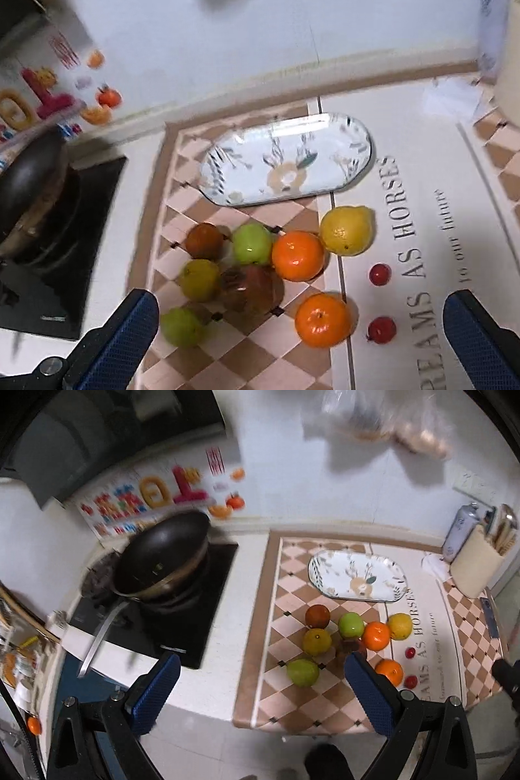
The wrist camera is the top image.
> Determine whether the yellow lemon seen at 345,229 is wider than 2 in.
A: No B: Yes
B: Yes
> distance from camera to the yellow lemon seen at 345,229?
A: 60 in B: 31 in C: 117 in D: 16 in
D: 16 in
